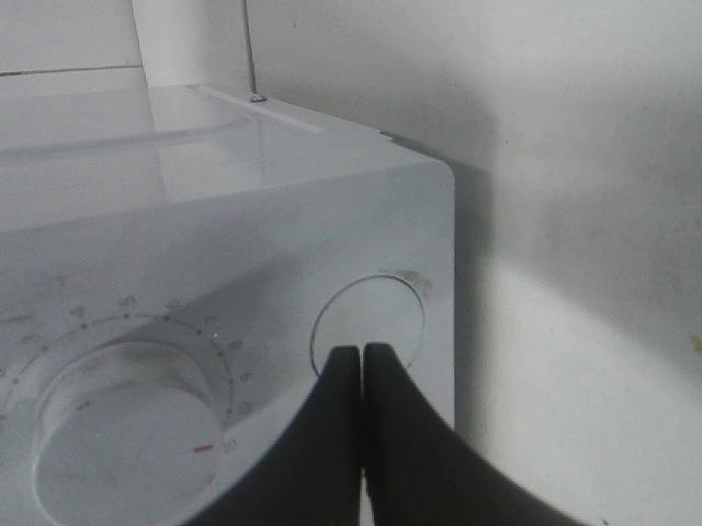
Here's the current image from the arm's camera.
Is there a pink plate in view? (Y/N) N
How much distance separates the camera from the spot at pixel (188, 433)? 11.5 centimetres
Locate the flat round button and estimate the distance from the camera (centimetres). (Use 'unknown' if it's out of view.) (369, 318), 14.6 centimetres
